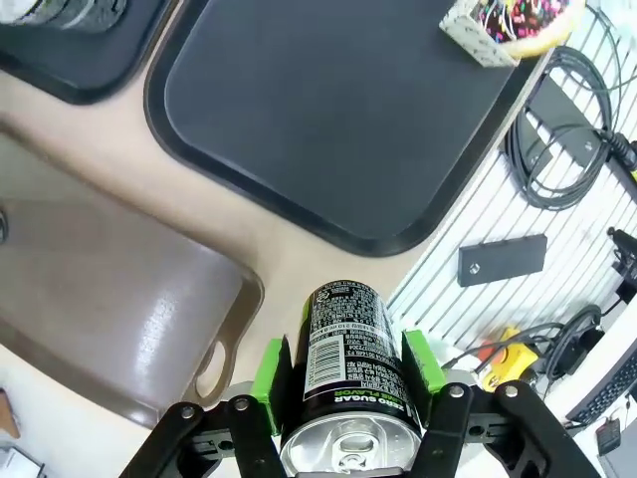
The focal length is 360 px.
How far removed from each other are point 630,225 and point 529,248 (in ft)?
0.912

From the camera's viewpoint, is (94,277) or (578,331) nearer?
(94,277)

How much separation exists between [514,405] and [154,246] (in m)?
0.303

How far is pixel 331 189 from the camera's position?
0.291 meters

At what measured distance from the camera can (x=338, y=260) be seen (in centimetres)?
31.8

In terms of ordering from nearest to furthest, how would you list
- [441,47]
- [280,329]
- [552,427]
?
[552,427] < [441,47] < [280,329]

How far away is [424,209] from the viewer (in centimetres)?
30.3

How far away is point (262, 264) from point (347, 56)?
0.189m

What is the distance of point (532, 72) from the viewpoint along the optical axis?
0.808 feet

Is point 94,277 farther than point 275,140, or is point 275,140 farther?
point 94,277

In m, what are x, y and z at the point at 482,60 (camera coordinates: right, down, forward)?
(0.131, -0.147, 0.241)

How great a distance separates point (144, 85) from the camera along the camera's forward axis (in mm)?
241

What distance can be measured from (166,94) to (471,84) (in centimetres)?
24.5

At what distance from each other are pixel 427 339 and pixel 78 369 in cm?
51.6

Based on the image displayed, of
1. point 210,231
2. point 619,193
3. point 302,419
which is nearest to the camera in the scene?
point 302,419

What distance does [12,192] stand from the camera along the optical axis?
0.270 metres

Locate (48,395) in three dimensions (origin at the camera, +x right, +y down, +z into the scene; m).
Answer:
(-0.408, 0.229, 0.399)

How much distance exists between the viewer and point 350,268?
322mm

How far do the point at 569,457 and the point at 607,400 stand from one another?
2.801ft

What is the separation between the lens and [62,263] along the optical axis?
30.7 cm

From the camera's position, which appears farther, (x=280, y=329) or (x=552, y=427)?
(x=280, y=329)

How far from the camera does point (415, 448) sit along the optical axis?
99mm

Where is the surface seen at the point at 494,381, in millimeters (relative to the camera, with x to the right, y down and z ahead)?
(297, 233, 530)
